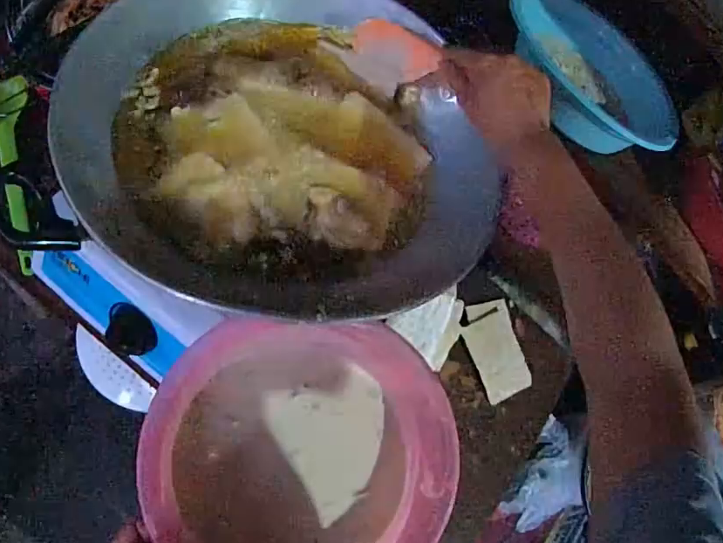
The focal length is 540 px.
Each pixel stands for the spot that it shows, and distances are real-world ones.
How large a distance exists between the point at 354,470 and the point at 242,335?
149 millimetres

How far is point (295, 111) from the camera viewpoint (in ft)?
1.584

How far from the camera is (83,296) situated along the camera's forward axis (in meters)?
0.476

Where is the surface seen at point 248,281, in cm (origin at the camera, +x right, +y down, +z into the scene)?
(-9.0, 0.8, 42.3)

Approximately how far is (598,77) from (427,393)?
24.07 inches

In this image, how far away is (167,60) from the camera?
1.553ft

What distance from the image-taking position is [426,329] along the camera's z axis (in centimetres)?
60.0

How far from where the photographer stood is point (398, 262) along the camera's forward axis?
18.47 inches

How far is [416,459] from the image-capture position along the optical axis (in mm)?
433

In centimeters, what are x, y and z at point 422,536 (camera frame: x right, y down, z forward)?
(5.8, 20.0, 38.4)

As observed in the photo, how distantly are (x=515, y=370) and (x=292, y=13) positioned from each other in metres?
0.479

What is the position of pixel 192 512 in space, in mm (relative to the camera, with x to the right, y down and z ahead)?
(-127, 190, 377)

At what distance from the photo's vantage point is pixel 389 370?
1.517ft

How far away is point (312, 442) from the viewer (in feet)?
1.408

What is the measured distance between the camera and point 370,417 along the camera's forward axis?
449mm

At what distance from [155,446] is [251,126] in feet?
0.938
